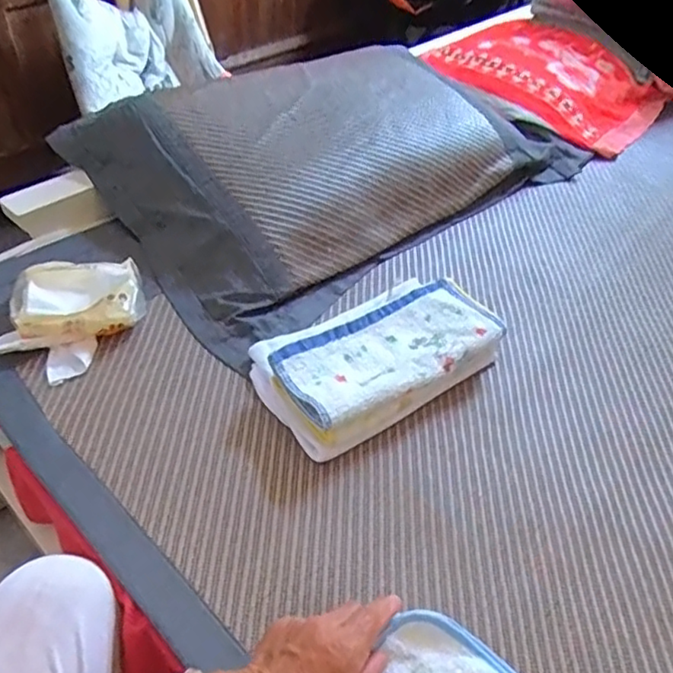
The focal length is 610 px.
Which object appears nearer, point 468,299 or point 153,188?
point 468,299

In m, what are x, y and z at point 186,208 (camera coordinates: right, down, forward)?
(-0.190, -0.161, 0.768)

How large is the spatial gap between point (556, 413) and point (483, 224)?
348 millimetres

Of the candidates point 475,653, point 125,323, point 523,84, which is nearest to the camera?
point 475,653

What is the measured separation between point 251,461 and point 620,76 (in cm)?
109.0

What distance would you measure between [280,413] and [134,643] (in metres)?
0.240

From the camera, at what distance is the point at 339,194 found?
2.588 ft

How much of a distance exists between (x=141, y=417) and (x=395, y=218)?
43.4 centimetres

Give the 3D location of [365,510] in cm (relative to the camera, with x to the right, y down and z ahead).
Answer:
(2.7, 16.1, 56.2)

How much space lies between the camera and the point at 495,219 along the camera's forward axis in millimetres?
919

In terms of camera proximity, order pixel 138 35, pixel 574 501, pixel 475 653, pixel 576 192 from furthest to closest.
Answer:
pixel 138 35 > pixel 576 192 > pixel 574 501 > pixel 475 653

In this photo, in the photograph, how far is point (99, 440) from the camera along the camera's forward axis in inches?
22.93

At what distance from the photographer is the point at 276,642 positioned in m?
0.421

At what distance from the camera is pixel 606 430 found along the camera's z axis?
652mm

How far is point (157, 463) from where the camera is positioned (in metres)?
0.575

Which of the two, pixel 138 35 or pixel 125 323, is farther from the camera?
pixel 138 35

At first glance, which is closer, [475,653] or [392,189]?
[475,653]

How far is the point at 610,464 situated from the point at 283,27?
1.829m

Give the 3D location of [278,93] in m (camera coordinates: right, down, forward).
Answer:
(-0.082, -0.341, 0.853)

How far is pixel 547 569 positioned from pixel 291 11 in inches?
76.06

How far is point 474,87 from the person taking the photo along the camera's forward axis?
3.673 feet

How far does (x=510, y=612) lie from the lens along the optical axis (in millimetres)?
496

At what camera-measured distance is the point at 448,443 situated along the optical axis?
62.1 centimetres
